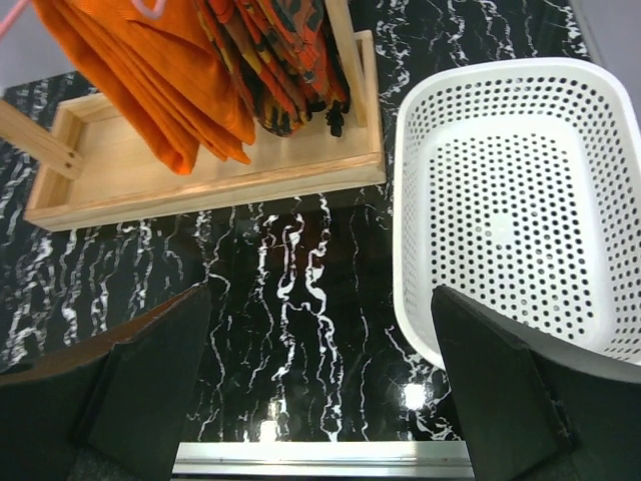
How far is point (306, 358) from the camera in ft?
1.56

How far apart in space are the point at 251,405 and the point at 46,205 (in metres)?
0.48

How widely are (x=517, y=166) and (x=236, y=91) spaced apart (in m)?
0.35

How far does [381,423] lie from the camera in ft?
1.41

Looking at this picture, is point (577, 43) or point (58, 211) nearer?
point (577, 43)

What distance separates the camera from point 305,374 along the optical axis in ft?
1.54

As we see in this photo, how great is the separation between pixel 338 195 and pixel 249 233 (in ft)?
0.45

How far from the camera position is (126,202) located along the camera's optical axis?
1.881 feet

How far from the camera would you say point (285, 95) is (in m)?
0.43

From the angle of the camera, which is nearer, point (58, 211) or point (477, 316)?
point (477, 316)

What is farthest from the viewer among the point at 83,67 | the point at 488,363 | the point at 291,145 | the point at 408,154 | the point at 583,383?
the point at 291,145

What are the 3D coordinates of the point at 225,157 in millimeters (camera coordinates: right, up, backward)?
(-119, 105, -473)

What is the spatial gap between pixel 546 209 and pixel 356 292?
9.76 inches

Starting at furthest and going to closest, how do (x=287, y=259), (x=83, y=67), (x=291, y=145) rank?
(x=291, y=145) > (x=287, y=259) > (x=83, y=67)

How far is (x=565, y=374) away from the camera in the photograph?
0.07 metres

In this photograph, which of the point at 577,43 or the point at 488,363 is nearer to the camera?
the point at 488,363

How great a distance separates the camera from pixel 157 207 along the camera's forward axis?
589 mm

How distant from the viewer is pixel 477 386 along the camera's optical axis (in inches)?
4.41

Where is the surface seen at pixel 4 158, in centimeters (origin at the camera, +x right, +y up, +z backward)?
(-63.2, 17.0, -76.5)

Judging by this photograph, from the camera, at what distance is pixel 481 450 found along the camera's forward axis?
0.365ft

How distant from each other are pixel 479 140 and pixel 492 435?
481 mm

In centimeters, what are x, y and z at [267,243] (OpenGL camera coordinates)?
(-7.9, 0.3, -54.7)

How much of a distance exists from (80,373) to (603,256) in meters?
0.50
